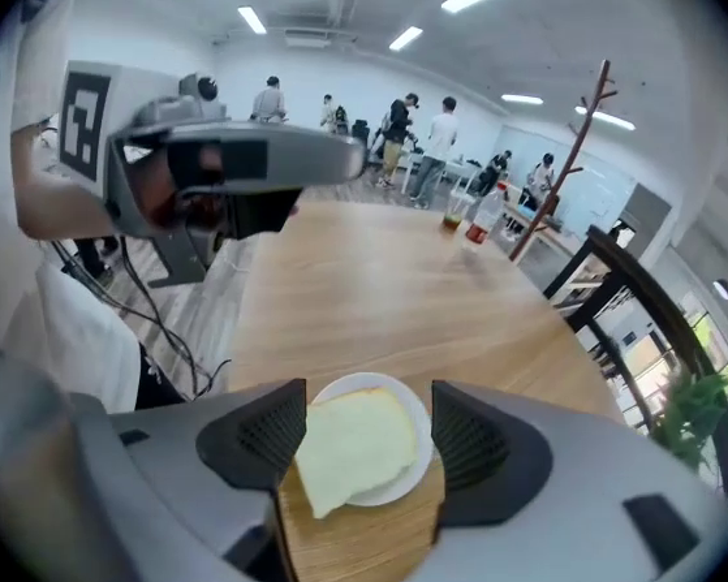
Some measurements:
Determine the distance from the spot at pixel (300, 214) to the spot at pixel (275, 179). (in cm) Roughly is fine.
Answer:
52 centimetres.
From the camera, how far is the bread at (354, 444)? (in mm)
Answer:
195 millimetres.
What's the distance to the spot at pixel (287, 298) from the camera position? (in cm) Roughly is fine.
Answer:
33 centimetres.
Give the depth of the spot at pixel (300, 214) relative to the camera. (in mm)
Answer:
558 millimetres.
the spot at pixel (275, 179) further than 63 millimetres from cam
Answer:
Yes.
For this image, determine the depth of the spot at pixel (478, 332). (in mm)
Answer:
360 millimetres.
